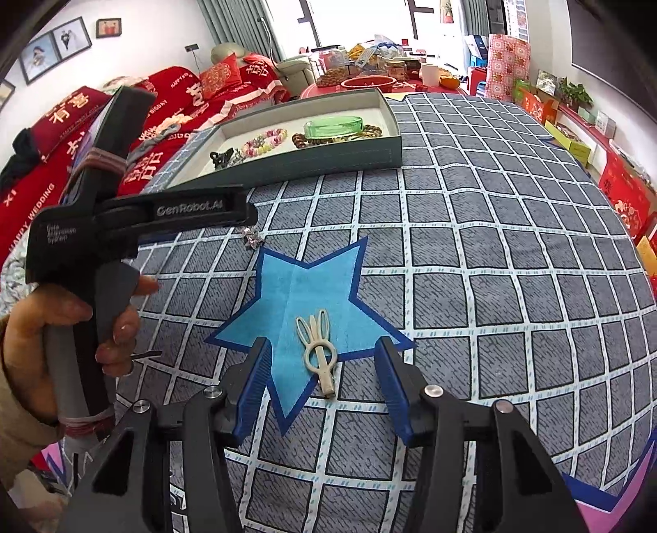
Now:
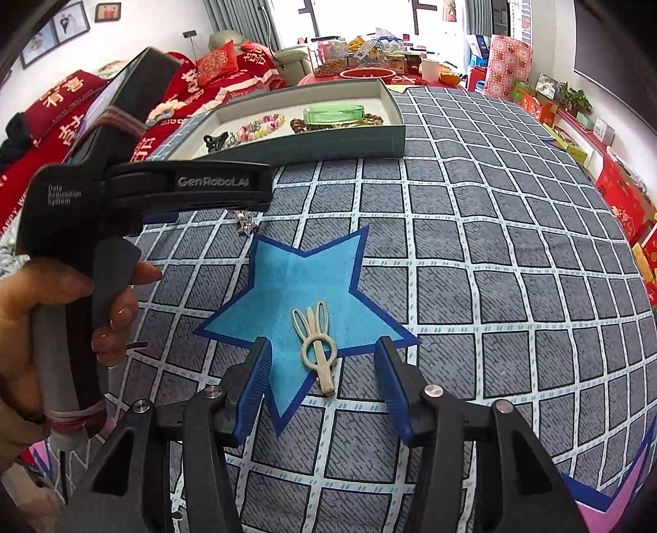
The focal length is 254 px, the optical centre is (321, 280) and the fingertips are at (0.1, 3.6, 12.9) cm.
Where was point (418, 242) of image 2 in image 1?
[414, 250]
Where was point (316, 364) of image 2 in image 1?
[318, 368]
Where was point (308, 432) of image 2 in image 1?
[311, 432]
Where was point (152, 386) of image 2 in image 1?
[166, 391]
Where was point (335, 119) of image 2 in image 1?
[335, 133]
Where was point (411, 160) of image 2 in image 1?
[409, 169]
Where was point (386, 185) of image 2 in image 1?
[384, 195]
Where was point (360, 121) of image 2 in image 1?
[359, 133]
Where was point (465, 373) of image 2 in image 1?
[460, 374]
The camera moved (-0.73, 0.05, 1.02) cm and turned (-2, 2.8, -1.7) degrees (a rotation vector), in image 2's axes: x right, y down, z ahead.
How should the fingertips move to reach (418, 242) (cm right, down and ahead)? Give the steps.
Match in image 1: (414, 250)
Lens distortion: small
With the camera's turn undone = (414, 250) rotated by (2, -2.8, 1.7) degrees = (402, 244)
Disparity in x = 402 - 418 = -16 px
Pixels from centre = 402 - 321 = 81 px
Depth = (focal length * move right - pixels from centre * move ahead) / disparity = (254 * (-0.73) - 81 * 1.02) / (-16) = (-185.42 - 82.62) / (-16) = -268.04 / (-16) = 16.8 cm
Right of the camera: about 6.8 cm
Down from the camera: about -2.7 cm
Offset = (right, down, depth) - fingertips = (6.8, -2.7, 16.8) - (0.1, 3.6, 12.9) = (6.7, -6.3, 3.9) cm
Is that point where the fingertips would close? no
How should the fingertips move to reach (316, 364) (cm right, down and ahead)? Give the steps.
Match in image 1: (318, 368)
Lens distortion: small
With the camera's turn undone = (318, 368) rotated by (2, -2.8, 1.7) degrees = (303, 358)
Disparity in x = 303 - 316 = -13 px
Pixels from centre = 303 - 321 = -18 px
Depth = (focal length * move right - pixels from centre * move ahead) / disparity = (254 * (-0.73) - (-18) * 1.02) / (-13) = (-185.42 - (-18.36)) / (-13) = -167.06 / (-13) = 12.9 cm
Right of the camera: about -0.3 cm
Down from the camera: about 4.4 cm
Offset = (right, down, depth) - fingertips = (-0.3, 4.4, 12.9) - (0.1, 3.6, 12.9) = (-0.4, 0.8, 0.0) cm
Is that point where the fingertips would close? yes
